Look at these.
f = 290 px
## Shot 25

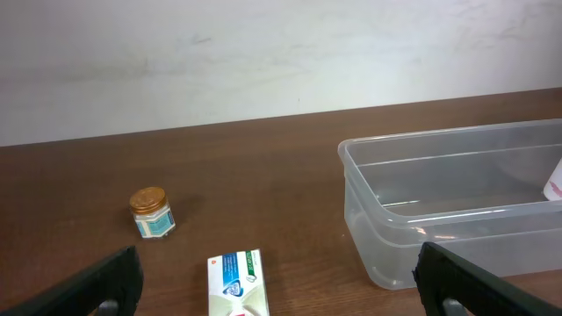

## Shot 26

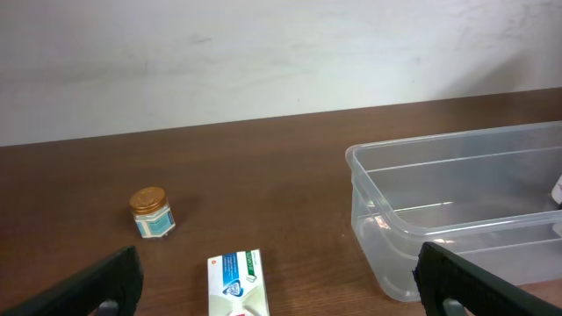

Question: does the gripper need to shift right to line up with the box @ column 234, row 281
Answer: No

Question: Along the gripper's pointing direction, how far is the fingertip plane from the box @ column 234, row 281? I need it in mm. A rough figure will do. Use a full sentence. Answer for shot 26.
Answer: The forward offset of the box @ column 234, row 281 from the gripper's fingertips along the gripper's pointing direction is 107 millimetres.

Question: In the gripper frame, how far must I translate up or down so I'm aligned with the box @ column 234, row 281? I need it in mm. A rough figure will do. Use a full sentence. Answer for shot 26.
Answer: On the wrist cam picture, the box @ column 234, row 281 is away from where the fingers aim, vertically, by 136 millimetres down.

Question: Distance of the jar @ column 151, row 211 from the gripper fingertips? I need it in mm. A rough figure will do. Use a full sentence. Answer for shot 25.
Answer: The jar @ column 151, row 211 is located 267 millimetres from the end effector's fingertips.

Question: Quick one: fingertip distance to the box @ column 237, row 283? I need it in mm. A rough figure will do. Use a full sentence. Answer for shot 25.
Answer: The gap between the jaw tips and the box @ column 237, row 283 is about 176 millimetres.

